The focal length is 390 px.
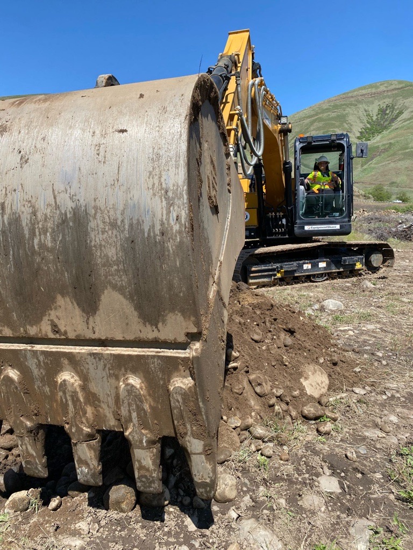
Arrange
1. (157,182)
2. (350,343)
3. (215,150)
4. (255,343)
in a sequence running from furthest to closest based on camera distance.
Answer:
(350,343) → (255,343) → (215,150) → (157,182)

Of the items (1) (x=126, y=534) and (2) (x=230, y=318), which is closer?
(1) (x=126, y=534)

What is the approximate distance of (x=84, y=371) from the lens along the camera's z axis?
1660mm

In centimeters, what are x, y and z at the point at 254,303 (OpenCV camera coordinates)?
(51, 30, 412)

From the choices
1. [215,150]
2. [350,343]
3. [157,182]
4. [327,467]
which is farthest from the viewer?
[350,343]

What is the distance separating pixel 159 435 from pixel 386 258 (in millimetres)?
8517

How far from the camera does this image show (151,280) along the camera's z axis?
4.89 ft

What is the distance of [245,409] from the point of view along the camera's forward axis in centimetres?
289

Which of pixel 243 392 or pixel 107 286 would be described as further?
pixel 243 392

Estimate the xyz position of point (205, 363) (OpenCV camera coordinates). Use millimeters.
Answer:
(-5, 356, 1571)

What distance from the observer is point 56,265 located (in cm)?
158

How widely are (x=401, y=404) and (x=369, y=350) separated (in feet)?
3.60

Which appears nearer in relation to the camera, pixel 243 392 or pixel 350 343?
pixel 243 392

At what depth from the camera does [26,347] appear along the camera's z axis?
67.2 inches

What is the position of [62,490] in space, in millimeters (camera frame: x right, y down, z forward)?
(-839, 1256, 2277)

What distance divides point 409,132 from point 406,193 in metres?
36.8

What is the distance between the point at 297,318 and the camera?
412cm

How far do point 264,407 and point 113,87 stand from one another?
2.39 meters

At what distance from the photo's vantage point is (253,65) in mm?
5480

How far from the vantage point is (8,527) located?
6.83 ft

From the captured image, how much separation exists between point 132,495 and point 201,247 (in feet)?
4.84

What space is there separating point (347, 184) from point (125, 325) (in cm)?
687

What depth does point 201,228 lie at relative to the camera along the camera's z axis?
1660 millimetres
